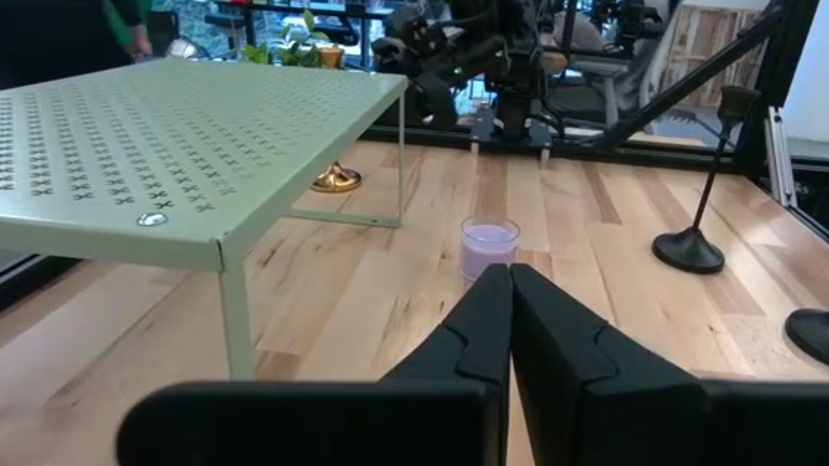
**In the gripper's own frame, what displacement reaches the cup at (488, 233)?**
right by 0.8 centimeters / down by 11.6 centimeters / forward by 30.4 centimeters

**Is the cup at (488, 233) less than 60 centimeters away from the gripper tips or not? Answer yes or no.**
yes

